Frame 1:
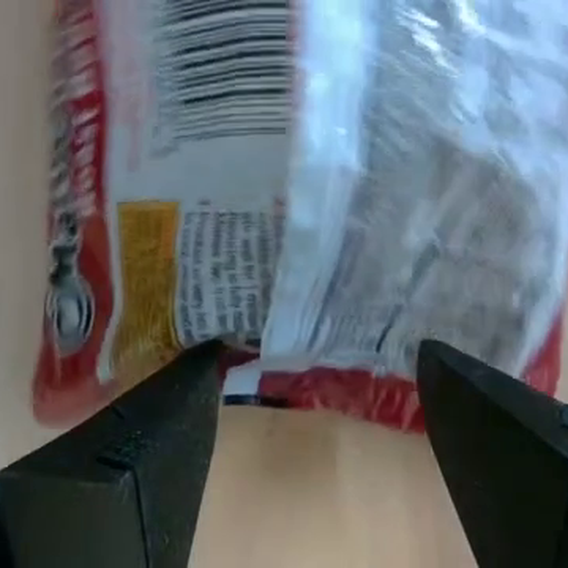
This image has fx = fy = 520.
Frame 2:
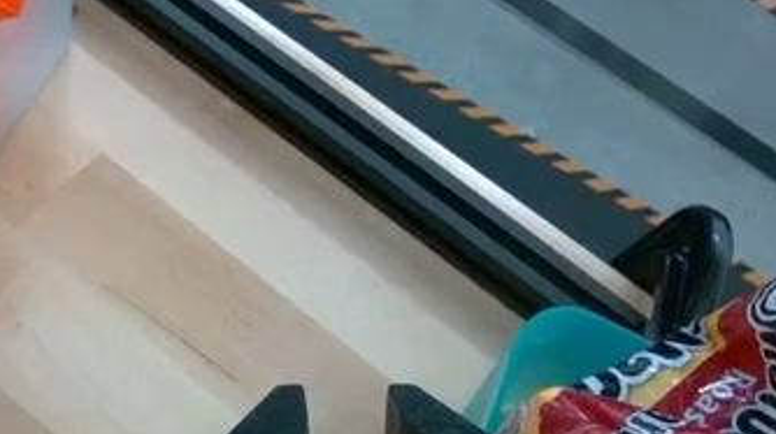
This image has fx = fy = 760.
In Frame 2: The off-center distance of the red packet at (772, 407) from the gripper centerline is 7.4 centimetres right.
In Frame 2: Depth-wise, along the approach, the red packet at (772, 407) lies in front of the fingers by 2.2 centimetres.
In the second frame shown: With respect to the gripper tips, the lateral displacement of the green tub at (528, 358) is 5.4 centimetres right.
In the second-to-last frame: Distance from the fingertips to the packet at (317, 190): 4.0 centimetres.
